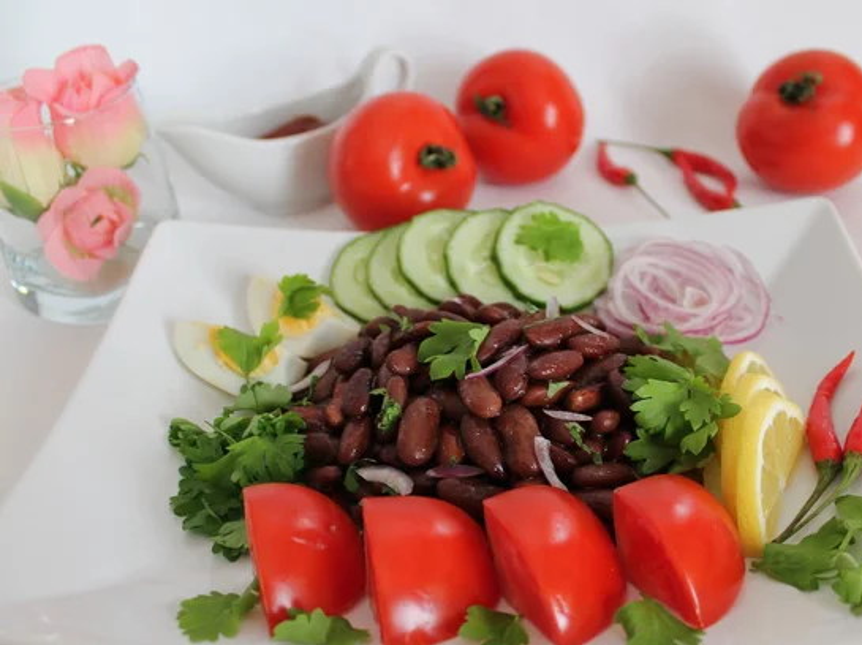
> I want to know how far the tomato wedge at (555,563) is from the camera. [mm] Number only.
545
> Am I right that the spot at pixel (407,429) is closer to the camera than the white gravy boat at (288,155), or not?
Yes
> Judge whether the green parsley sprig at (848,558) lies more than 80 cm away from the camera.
No
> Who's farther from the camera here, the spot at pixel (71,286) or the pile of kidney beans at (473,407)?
spot at pixel (71,286)
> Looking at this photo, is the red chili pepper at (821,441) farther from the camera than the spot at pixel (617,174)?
No
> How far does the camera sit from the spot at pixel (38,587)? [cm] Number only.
56.1
